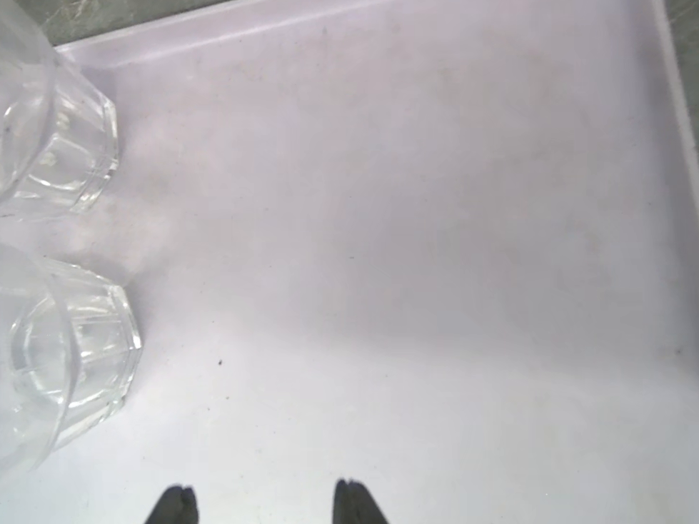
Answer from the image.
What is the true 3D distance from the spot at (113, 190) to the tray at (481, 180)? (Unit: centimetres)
15.1 centimetres

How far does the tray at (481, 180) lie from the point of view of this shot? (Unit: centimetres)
18.6 centimetres

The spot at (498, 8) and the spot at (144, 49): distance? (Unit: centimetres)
14.5 centimetres

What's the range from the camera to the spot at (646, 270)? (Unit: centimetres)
18.1 centimetres

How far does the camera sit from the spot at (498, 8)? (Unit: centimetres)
18.9 centimetres

